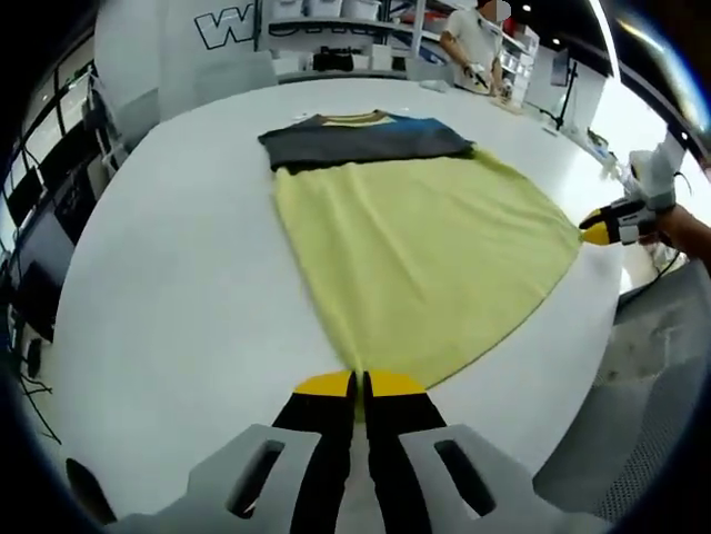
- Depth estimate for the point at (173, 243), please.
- Somewhere near 17.2 cm.
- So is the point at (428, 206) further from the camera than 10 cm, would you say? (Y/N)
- Y.
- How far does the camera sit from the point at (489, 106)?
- About 81.6 cm.
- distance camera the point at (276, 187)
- Estimated at 22.3 cm.
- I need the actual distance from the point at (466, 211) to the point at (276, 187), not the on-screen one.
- I get 19.5 cm.
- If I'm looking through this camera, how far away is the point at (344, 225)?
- Somewhere near 18.9 cm.
